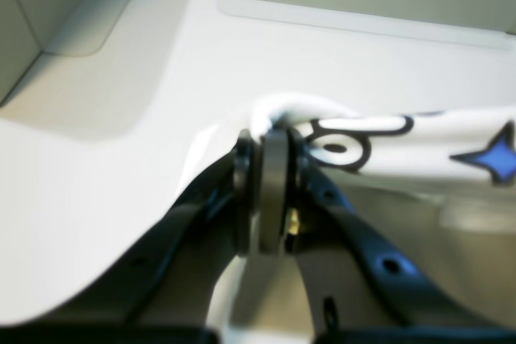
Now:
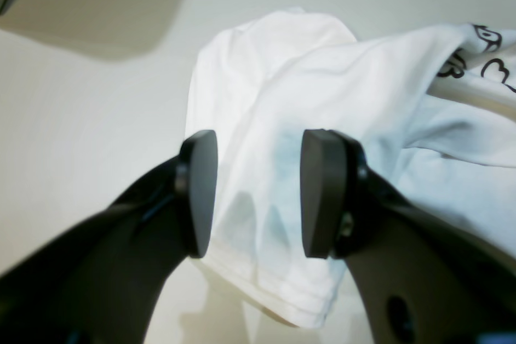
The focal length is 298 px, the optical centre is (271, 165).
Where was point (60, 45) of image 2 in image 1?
[50, 130]
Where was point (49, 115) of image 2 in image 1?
[30, 183]
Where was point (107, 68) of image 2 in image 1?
[88, 147]
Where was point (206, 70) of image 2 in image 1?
[171, 149]
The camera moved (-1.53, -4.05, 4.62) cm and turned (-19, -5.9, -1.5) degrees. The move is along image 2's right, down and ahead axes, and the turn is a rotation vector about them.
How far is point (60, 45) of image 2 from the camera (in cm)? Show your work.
In image 1: (50, 130)
Lens distortion: small
With the camera's turn undone = (50, 130) rotated by (19, 5.9, 1.5) degrees = (78, 22)
Shift in y = 22 - 45 = -23 px
Pixels from centre = 22 - 165 = -143 px
Depth = (focal length * move down - pixels from centre * move ahead) / shift = (298 * (-4.05) - (-143) * 4.62) / (-23) = (-1206.9 - (-660.66)) / (-23) = -546.24 / (-23) = 23.7 cm
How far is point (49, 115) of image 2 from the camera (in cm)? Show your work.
In image 1: (30, 183)
Lens distortion: small
With the camera's turn undone = (30, 183) rotated by (19, 5.9, 1.5) degrees = (70, 79)
Shift in y = 79 - 115 = -36 px
Pixels from centre = 79 - 165 = -86 px
Depth = (focal length * move down - pixels from centre * move ahead) / shift = (298 * (-4.05) - (-86) * 4.62) / (-36) = (-1206.9 - (-397.32)) / (-36) = -809.58 / (-36) = 22.5 cm
